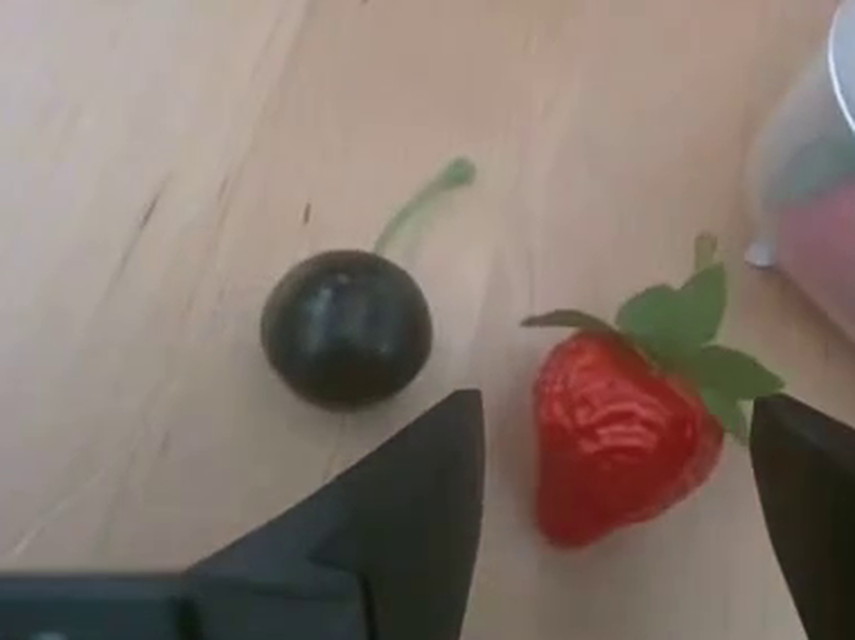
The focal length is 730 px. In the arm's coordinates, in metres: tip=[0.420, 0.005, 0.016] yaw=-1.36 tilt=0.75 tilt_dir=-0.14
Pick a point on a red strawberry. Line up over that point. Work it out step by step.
Red strawberry: at (616, 427)
Spot straight below the gripper: (601, 435)
Gap right in the picture ≈ 0.002 m
Gap up in the picture ≈ 0.002 m
Picture right, in the arm's axes = (cos(yaw), sin(yaw)) = (cos(-1.36), sin(-1.36)) = (0.209, -0.978)
Picture up, in the arm's axes = (-sin(yaw), cos(yaw)) = (0.978, 0.209)
Move = gap right × picture right + gap up × picture up = 0.002 × (0.209, -0.978) + 0.002 × (0.978, 0.209) = (0.002, -0.002) m
New position = tip + move = (0.420, 0.005) + (0.002, -0.002) = (0.422, 0.003) m
Length of the move = √(0.002² + (-0.002)²) = 0.003 m
Lined up before moving (within 0.02 m)? 0.003 < 0.02, so yes
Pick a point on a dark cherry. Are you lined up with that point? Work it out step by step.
Dark cherry: at (348, 327)
Spot straight below the gripper: (601, 435)
Gap right in the picture ≈ -0.039 m
Gap up in the picture ≈ 0.013 m
Picture right, in the arm's axes = (cos(yaw), sin(yaw)) = (cos(-1.36), sin(-1.36)) = (0.209, -0.978)
Picture up, in the arm's axes = (-sin(yaw), cos(yaw)) = (0.978, 0.209)
Move = gap right × picture right + gap up × picture up = -0.039 × (0.209, -0.978) + 0.013 × (0.978, 0.209) = (0.005, 0.041) m
New position = tip + move = (0.420, 0.005) + (0.005, 0.041) = (0.425, 0.046) m
Length of the move = √(0.005² + 0.041²) = 0.041 m
Lined up (within 0.02 m)? 0.041 ≥ 0.02, so no
